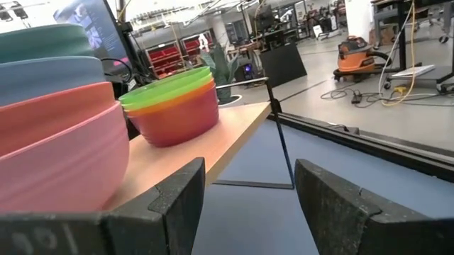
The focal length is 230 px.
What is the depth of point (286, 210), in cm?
31.8
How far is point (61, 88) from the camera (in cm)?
13.2
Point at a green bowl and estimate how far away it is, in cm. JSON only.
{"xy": [147, 101], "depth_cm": 24.2}
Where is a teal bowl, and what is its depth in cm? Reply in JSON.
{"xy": [59, 40], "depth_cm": 14.7}
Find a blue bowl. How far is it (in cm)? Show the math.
Pixel: (35, 78)
Endpoints: (44, 58), (52, 92)
Apparent size = √((52 - 44)² + (92 - 58)²) = 35 px
True size ≈ 1.8 cm
Depth = focal length × true size / apparent size = 230 × 1.8 / 35 = 11.8 cm
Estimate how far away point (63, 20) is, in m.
1.22
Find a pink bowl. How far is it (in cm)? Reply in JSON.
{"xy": [62, 173], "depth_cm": 12.8}
